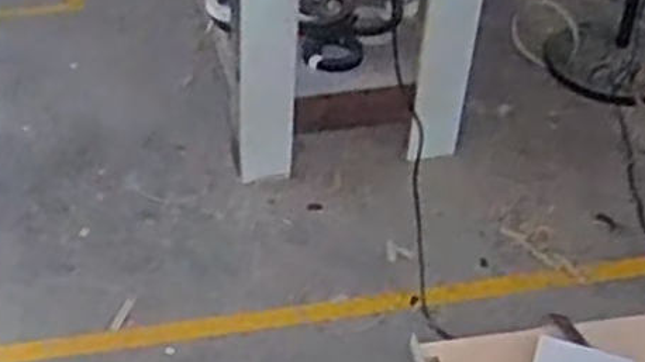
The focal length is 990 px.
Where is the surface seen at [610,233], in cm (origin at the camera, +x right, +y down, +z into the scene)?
(64.1, 11.9, 229.2)

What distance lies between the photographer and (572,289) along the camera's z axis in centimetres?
214.9

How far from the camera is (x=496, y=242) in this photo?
2.221 meters

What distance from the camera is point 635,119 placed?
2.492 meters

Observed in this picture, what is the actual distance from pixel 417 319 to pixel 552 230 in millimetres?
389

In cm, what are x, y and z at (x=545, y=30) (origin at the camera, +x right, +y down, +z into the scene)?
(54.4, -36.8, 252.6)

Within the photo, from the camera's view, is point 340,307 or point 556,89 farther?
point 556,89

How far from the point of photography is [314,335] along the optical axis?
6.802 ft

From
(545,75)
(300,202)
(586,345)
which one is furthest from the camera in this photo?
(545,75)

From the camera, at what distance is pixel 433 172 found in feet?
8.058

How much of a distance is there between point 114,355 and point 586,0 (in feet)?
5.116

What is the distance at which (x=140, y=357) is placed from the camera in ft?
6.641

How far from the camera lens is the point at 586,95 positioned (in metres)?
2.586

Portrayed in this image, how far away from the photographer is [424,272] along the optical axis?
2178 mm

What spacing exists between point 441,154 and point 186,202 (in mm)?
630

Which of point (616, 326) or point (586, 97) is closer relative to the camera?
point (616, 326)

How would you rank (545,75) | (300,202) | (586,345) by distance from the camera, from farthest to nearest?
(545,75), (300,202), (586,345)

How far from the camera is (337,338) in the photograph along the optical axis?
2.072m

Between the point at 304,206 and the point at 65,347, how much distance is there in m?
0.650

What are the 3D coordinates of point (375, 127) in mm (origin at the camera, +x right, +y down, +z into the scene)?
(122, -125, 2370)

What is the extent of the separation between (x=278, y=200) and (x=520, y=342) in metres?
1.401

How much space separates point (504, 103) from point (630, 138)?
305 mm

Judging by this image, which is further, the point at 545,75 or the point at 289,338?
the point at 545,75
